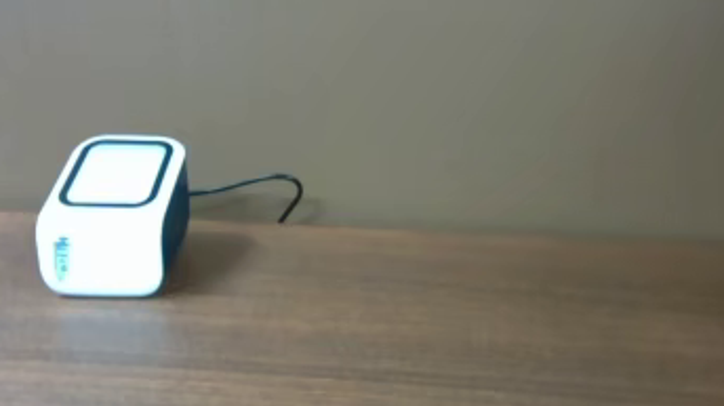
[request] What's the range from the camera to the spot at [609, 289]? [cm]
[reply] Its depth is about 52.6 cm.
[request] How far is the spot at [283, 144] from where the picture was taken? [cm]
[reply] Close to 62.8 cm.
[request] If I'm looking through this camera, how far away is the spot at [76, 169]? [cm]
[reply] Roughly 54.5 cm.
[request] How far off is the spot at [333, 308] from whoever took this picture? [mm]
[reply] 501 mm, roughly.
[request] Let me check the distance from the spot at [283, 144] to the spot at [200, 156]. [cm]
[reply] About 7.7 cm apart.
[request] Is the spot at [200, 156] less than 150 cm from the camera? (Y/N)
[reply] Y
